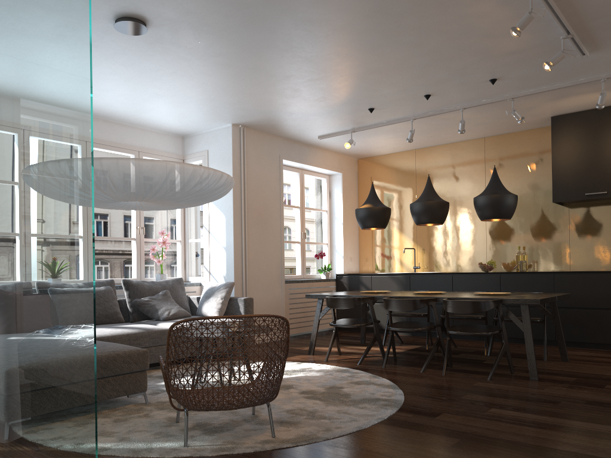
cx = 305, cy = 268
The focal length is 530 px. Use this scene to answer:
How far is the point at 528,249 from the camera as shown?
708 centimetres

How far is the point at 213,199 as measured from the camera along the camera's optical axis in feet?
13.2

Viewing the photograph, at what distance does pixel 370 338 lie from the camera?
724 cm

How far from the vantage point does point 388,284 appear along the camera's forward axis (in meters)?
7.63

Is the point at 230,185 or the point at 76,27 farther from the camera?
the point at 230,185

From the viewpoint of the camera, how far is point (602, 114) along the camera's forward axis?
6.10m

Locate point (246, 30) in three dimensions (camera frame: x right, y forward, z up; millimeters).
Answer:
(-448, 4026, 1821)

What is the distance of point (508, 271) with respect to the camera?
726 cm

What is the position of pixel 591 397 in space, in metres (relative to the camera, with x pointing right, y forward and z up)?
(2.05, 3.80, -0.93)

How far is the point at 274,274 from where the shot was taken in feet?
23.4

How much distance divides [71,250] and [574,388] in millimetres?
3734

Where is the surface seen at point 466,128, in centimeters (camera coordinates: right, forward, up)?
(213, 697, 185)

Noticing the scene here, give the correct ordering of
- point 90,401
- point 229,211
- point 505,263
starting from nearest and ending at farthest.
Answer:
point 90,401
point 229,211
point 505,263

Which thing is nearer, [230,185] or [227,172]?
[230,185]

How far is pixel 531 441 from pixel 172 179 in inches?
103

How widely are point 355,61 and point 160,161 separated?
2.26 meters

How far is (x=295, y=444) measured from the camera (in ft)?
9.35

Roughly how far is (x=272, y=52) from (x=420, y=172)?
164 inches

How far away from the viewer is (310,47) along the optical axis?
4355mm

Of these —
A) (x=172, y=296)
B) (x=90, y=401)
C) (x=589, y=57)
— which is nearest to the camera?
(x=90, y=401)

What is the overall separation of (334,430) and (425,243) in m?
5.39

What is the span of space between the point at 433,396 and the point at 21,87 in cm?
322
